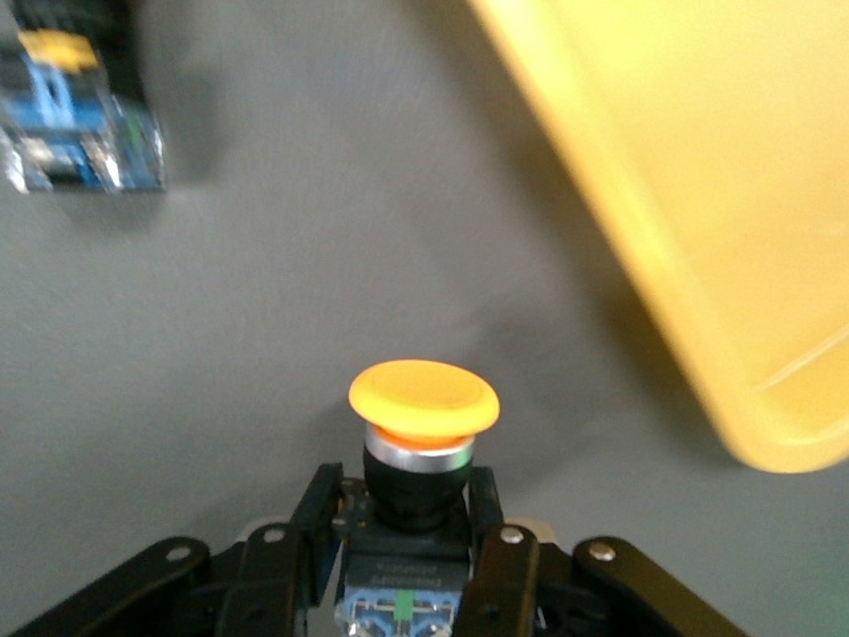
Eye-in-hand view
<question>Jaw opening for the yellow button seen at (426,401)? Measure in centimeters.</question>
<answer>approximately 3.9 centimeters</answer>
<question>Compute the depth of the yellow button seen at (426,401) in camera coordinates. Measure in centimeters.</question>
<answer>approximately 13.2 centimeters</answer>
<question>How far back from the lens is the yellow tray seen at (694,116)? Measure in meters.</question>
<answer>approximately 0.194 meters</answer>
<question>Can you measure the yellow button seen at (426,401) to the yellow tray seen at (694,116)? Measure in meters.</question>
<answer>approximately 0.155 meters</answer>
